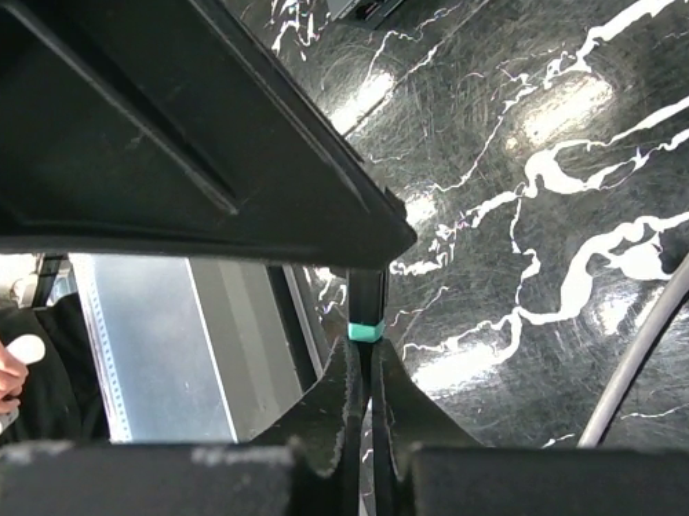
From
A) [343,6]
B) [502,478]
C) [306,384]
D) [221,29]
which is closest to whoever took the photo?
[502,478]

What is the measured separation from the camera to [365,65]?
0.926ft

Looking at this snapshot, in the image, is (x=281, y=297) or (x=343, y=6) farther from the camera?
(x=281, y=297)

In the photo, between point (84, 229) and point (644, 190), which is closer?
point (84, 229)

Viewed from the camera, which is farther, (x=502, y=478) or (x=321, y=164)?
(x=321, y=164)

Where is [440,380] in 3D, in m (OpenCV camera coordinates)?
(0.047, 0.061, 0.263)

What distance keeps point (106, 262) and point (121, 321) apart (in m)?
0.08

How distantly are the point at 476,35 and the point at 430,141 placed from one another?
49mm

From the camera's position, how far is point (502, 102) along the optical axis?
0.720 ft

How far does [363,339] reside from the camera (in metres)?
0.13

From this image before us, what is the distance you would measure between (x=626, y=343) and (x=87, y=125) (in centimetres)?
18.0

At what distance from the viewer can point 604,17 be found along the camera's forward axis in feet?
0.60

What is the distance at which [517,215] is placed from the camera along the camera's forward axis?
219 millimetres

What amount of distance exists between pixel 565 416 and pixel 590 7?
0.15 m

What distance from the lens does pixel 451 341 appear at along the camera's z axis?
25.4 centimetres

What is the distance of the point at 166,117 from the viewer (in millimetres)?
100

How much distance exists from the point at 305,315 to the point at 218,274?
0.387 ft

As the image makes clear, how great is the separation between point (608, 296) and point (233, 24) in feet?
0.53

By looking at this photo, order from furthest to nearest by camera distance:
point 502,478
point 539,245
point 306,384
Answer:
point 306,384 → point 539,245 → point 502,478

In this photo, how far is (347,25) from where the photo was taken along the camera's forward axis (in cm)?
29.0

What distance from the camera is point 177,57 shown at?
0.315ft

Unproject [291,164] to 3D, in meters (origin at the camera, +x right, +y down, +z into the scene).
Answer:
(-0.010, -0.018, 0.106)

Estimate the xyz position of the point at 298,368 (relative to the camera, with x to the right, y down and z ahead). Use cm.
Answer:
(-3.1, 7.5, 36.8)
